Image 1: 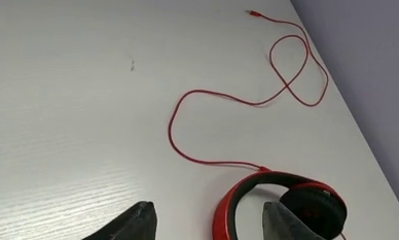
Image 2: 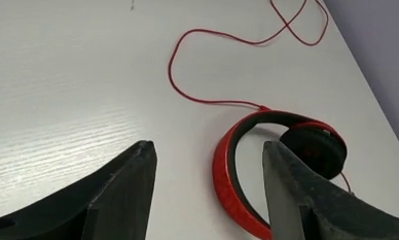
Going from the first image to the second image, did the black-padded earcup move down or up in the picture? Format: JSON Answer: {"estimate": "up"}
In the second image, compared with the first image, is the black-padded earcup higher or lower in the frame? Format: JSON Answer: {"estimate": "higher"}
